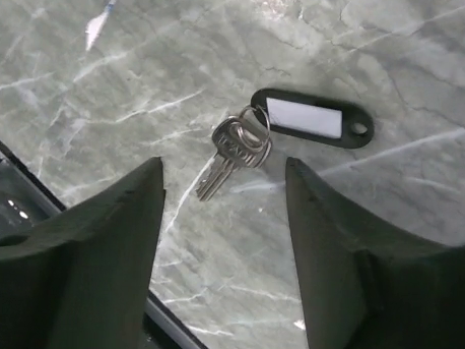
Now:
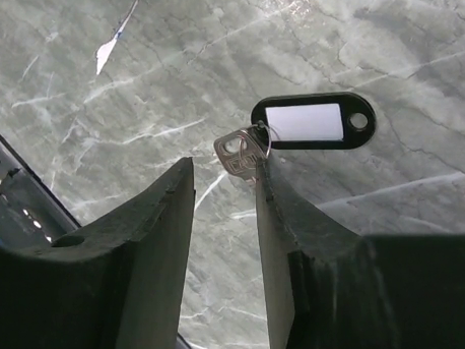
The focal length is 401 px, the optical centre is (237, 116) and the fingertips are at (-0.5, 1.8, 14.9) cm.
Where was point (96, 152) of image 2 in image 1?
[87, 133]
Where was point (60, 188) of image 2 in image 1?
[48, 175]
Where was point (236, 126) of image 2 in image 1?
[235, 96]
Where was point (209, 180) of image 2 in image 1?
[208, 154]
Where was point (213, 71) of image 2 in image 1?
[211, 40]
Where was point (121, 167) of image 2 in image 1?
[114, 147]
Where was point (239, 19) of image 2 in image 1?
out of view
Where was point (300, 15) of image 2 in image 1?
out of view
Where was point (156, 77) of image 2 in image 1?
[151, 50]
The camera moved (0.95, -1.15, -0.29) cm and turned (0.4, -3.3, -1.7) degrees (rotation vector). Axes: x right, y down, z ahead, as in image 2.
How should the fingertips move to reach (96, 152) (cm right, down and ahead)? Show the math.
Same point in image 1: (87, 133)
Lens distortion: small
Without the rotation = (87, 133) rotated by (-0.4, 3.3, 1.7) degrees = (112, 131)
Parallax in y = 131 − 152 = -21 px
Pixels from centre = 131 − 116 = 15 px
Depth = (focal length × move down − pixels from centre × move ahead) ÷ parallax = (401 × (-1.15) − 15 × (-0.29)) ÷ (-21) = (-461.15 − (-4.35)) ÷ (-21) = -456.8 ÷ (-21) = 21.8 cm
Right of the camera = (x − centre x) × depth ÷ focal length = (96 − 237) × 21.8 ÷ 401 = -7.7 cm
Down from the camera = (y − centre y) × depth ÷ focal length = (152 − 116) × 21.8 ÷ 401 = 2.0 cm
Offset = (right, down, depth) − fingertips = (-7.7, 2.0, 21.8) − (-0.5, 1.8, 14.9) = (-7.2, 0.2, 6.9) cm
If I closed now, would that point be between the fingertips? no
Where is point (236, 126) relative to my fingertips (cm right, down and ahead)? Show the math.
Same point in image 1: (235, 96)
Lens distortion: small
Without the rotation = (235, 96) rotated by (-0.4, 3.3, 1.7) degrees = (259, 99)
Parallax in y = 99 − 126 = -27 px
Pixels from centre = 99 − 116 = -17 px
Depth = (focal length × move down − pixels from centre × move ahead) ÷ parallax = (401 × (-1.15) − (-17) × (-0.29)) ÷ (-27) = (-461.15 − 4.93) ÷ (-27) = -466.08 ÷ (-27) = 17.3 cm
Right of the camera = (x − centre x) × depth ÷ focal length = (236 − 237) × 17.3 ÷ 401 = 0.0 cm
Down from the camera = (y − centre y) × depth ÷ focal length = (126 − 116) × 17.3 ÷ 401 = 0.4 cm
Offset = (right, down, depth) − fingertips = (0.0, 0.4, 17.3) − (-0.5, 1.8, 14.9) = (0.5, -1.4, 2.4) cm
If I closed now, would that point be between the fingertips? no
